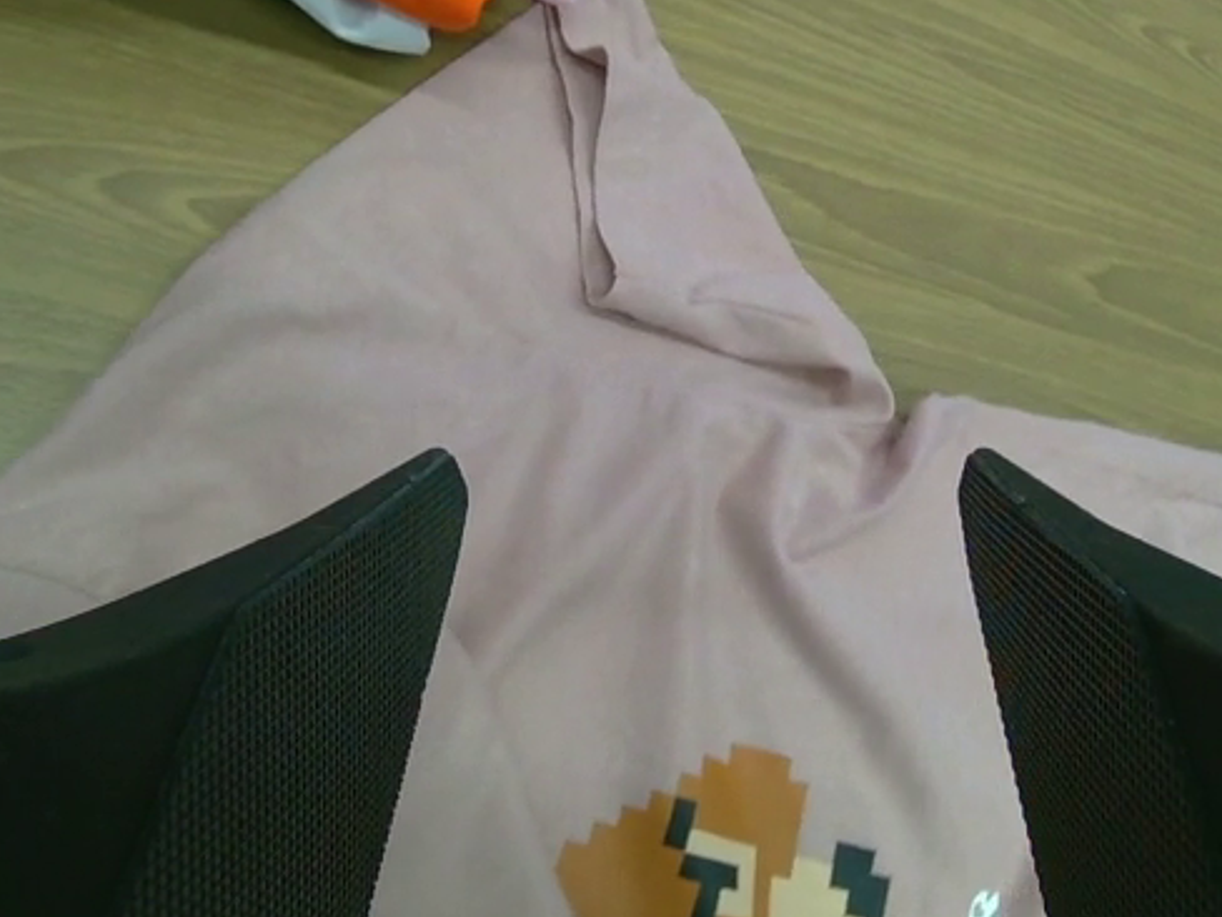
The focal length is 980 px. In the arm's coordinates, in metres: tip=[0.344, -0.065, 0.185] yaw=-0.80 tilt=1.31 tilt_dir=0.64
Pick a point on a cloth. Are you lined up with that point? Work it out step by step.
Cloth: pixel (709, 657)
Where the gripper would land if lowered vertically: (479, 614)
Error right in the picture ≈ 0.074 m
Error up in the picture ≈ -0.008 m
Picture right, in the arm's axes = (cos(yaw), sin(yaw)) = (cos(-0.80), sin(-0.80)) = (0.697, -0.717)
Picture up, in the arm's axes = (-sin(yaw), cos(yaw)) = (0.717, 0.697)
Move = error right × picture right + error up × picture up = 0.074 × (0.697, -0.717) + (-0.008) × (0.717, 0.697) = (0.046, -0.059) m
Goal = tip + move = (0.344, -0.065) + (0.046, -0.059) = (0.390, -0.124) m
Length of the move = √(0.046² + (-0.059)²) = 0.075 m
Lined up (within 0.02 m)? 0.075 ≥ 0.02, so no
